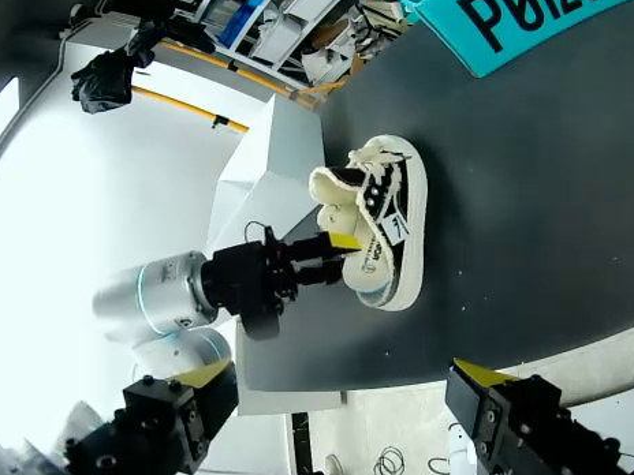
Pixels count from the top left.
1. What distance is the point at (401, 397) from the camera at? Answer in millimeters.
1069 millimeters
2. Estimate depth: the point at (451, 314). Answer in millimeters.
290 millimeters
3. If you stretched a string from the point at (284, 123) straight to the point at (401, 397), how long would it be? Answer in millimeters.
1136 millimeters
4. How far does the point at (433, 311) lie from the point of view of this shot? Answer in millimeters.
310 millimeters
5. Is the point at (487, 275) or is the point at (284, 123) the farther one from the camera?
The point at (284, 123)
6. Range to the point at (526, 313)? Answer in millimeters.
218 millimeters
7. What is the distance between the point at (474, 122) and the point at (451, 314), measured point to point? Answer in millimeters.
257 millimeters
